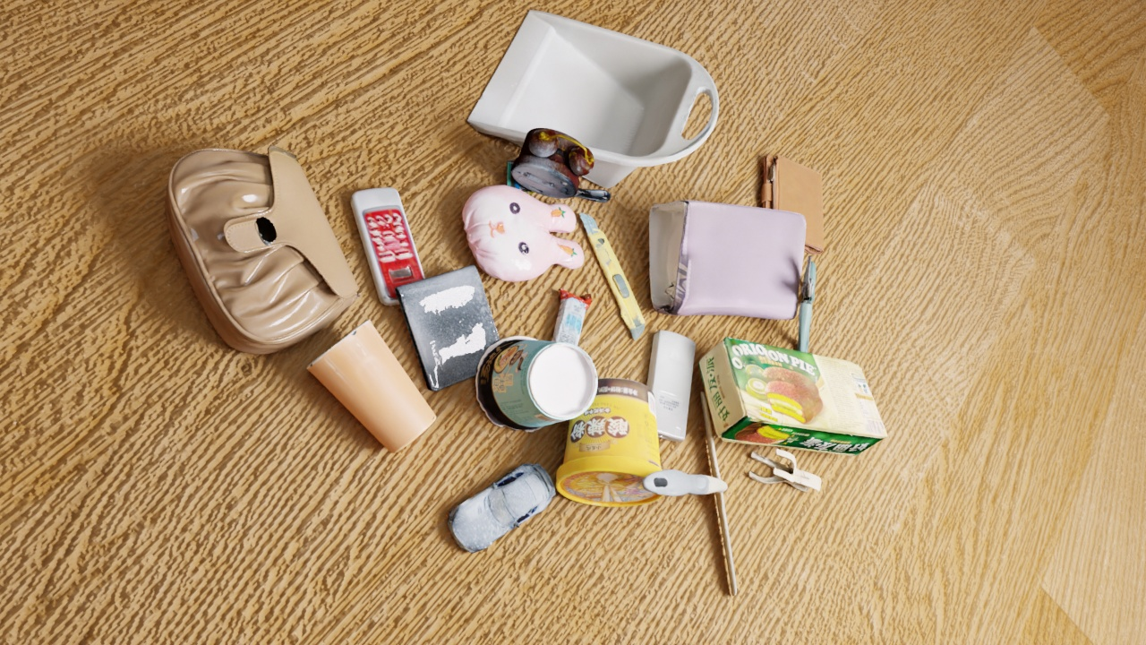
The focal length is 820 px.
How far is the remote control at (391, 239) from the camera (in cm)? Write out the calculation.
Edges: (363, 190), (398, 303)
True size parallel to the image plane ≈ 13.2 cm
Size in the image = √((398 - 363)² + (303 - 190)²) = 118 px
Distance from the camera = focal length · true size / size in the image = 820 · 13.2 / 118 = 91.7 cm
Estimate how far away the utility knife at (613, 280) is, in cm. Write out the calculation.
Edges: (588, 214), (640, 336)
True size parallel to the image plane ≈ 16.7 cm
Size in the image = √((640 - 588)² + (336 - 214)²) = 133 px
Distance from the camera = focal length · true size / size in the image = 820 · 16.7 / 133 = 103.0 cm
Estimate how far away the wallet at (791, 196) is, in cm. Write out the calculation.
Edges: (808, 167), (808, 253)
True size parallel to the image plane ≈ 12.6 cm
Size in the image = 253 - 167 = 86 px
Distance from the camera = focal length · true size / size in the image = 820 · 12.6 / 86 = 120.1 cm
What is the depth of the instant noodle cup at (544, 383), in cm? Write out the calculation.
Edges: (475, 383), (598, 384)
True size parallel to the image plane ≈ 13.1 cm
Size in the image = √((598 - 475)² + (384 - 383)²) = 123 px
Distance from the camera = focal length · true size / size in the image = 820 · 13.1 / 123 = 87.3 cm
